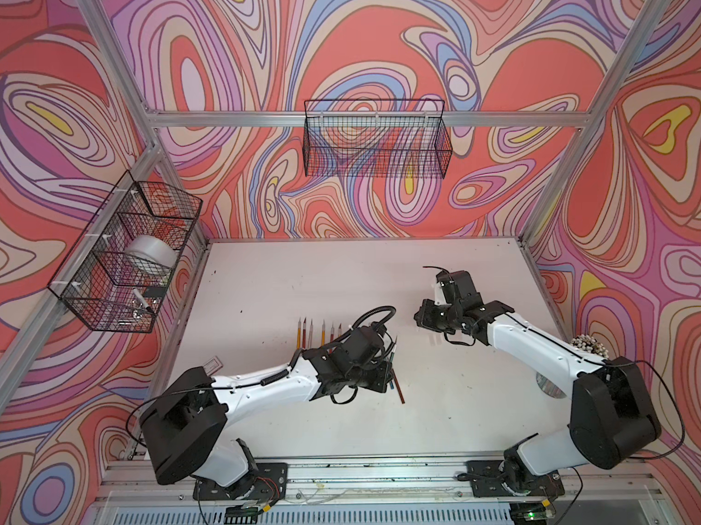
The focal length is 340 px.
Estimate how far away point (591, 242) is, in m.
0.93
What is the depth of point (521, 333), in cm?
56.4
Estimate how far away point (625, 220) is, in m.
0.82
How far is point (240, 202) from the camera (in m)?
1.14
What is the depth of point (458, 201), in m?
1.16
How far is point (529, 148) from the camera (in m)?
1.01
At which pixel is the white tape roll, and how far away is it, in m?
(146, 252), 0.754 m
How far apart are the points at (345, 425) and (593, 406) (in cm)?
54.8
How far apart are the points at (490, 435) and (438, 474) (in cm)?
16.1
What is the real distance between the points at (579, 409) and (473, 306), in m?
0.27
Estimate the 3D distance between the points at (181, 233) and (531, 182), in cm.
105.3
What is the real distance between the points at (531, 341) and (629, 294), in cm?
46.0
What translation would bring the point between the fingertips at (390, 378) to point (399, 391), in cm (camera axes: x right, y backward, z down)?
3.0, -6.5, 5.4
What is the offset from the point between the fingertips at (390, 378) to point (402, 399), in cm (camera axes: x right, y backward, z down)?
3.6, -5.3, 7.1
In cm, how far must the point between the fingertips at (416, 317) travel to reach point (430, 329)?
10.0
